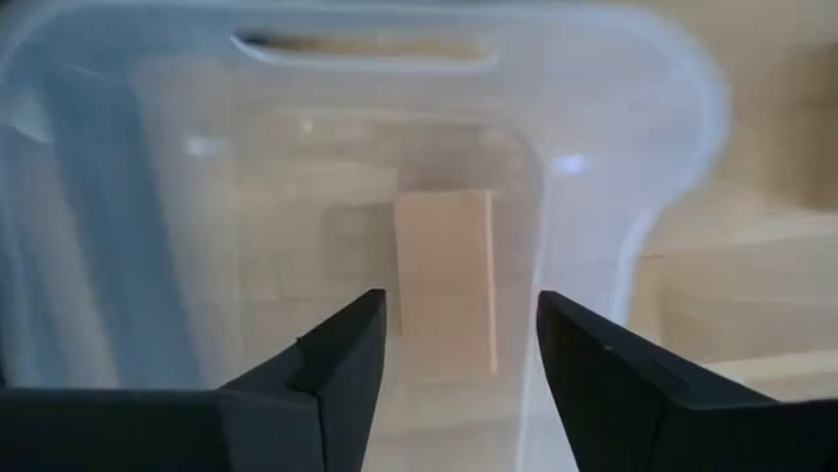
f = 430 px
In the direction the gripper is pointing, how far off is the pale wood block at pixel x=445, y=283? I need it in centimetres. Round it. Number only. 4
